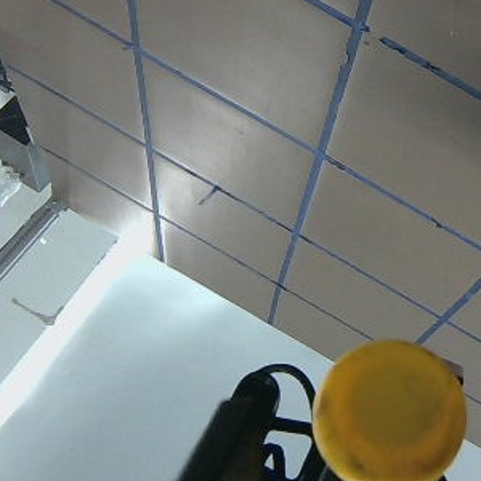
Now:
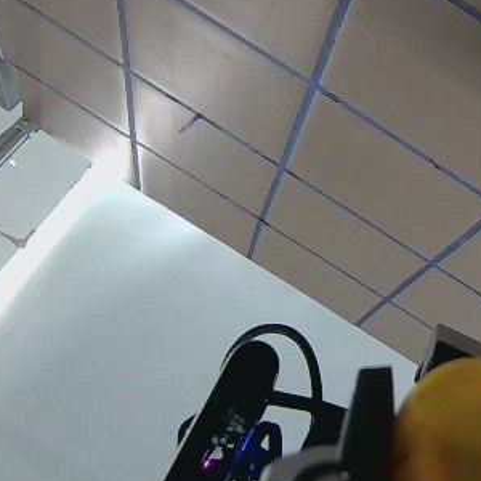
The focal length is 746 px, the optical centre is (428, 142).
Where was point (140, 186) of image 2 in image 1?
[163, 258]
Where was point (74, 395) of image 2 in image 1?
[103, 471]
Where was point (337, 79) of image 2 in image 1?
[341, 148]
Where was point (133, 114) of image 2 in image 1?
[156, 190]
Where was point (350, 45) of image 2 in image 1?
[351, 117]
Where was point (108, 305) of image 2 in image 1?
[135, 378]
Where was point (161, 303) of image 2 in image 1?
[186, 375]
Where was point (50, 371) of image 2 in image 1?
[79, 447]
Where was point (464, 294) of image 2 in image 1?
[476, 348]
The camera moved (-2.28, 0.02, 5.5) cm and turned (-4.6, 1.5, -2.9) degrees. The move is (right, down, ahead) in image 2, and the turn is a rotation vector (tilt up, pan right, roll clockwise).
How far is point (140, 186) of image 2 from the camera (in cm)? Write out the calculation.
In image 1: (163, 258)
Lens distortion: small
Without the rotation = (163, 258) rotated by (4.6, -1.5, 2.9) degrees = (139, 184)
Shift in y = 184 - 186 = -2 px, too small to triangulate
Depth by eye ≈ 134.8 cm
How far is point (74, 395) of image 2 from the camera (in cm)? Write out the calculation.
In image 1: (103, 471)
Lens distortion: small
Without the rotation = (103, 471) rotated by (4.6, -1.5, 2.9) degrees = (75, 388)
Shift in y = 388 - 395 = -7 px, too small to triangulate
Depth by eye ≈ 223.7 cm
